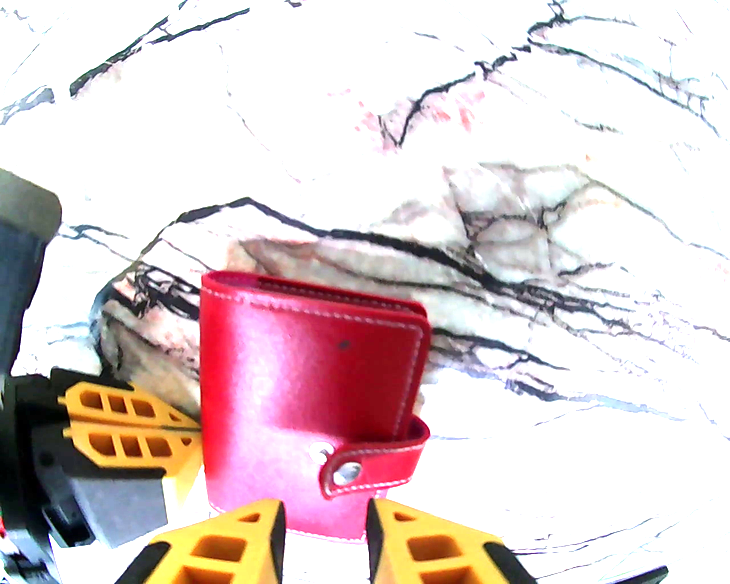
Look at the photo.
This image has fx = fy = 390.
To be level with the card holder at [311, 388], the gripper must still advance 3cm.
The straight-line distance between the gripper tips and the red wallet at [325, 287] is 6cm.
